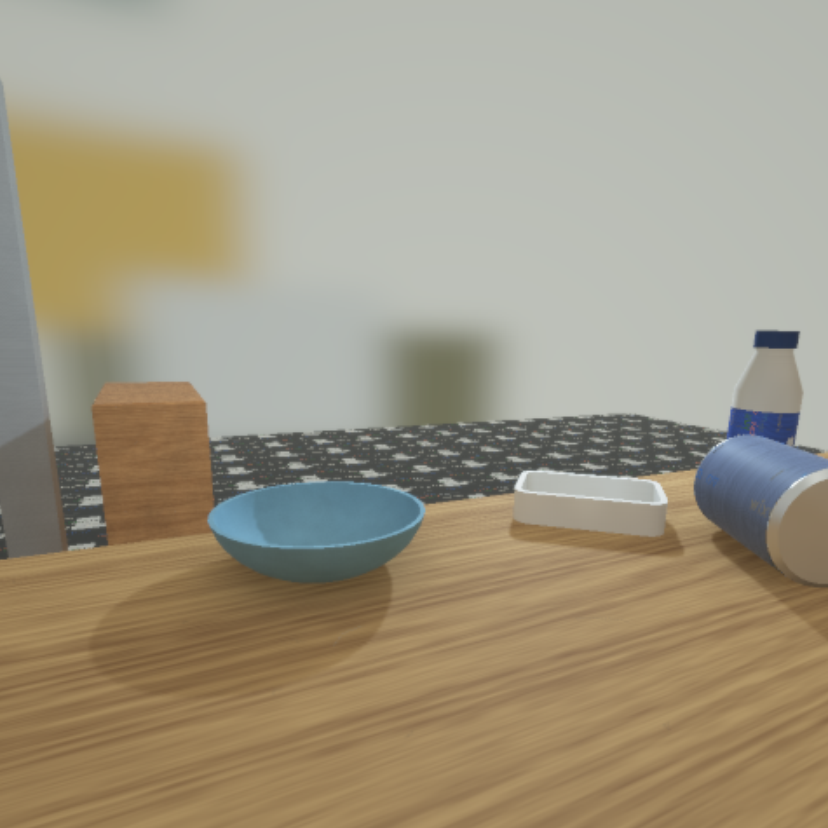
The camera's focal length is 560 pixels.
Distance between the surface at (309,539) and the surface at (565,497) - 188 millimetres
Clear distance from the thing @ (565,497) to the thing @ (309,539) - 97 millimetres
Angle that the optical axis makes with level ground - 8 deg
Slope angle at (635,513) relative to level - 89 deg
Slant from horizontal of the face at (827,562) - 90 deg
